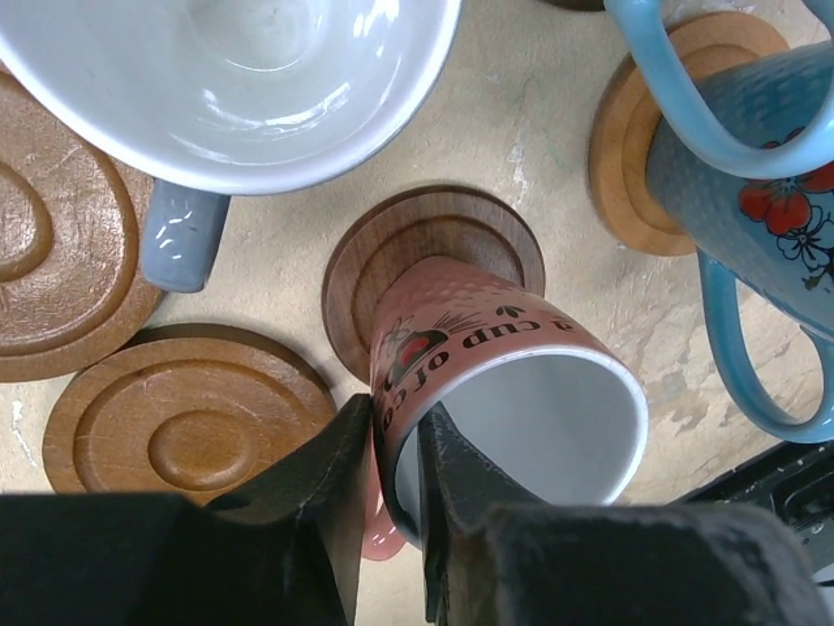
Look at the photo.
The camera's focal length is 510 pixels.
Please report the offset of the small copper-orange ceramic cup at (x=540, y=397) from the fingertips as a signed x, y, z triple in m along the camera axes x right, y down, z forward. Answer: (0.046, 0.001, 0.016)
